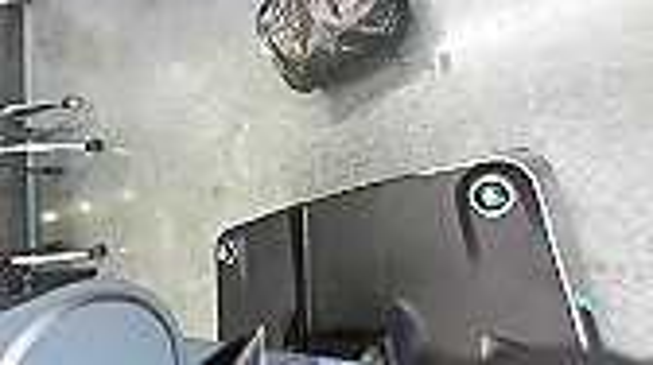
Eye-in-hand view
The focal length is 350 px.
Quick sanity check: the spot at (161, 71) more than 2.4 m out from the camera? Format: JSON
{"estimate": false}
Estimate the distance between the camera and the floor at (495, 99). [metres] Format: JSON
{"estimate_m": 0.732}
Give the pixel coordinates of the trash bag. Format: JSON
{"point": [336, 40]}
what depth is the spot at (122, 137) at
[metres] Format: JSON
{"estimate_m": 1.544}
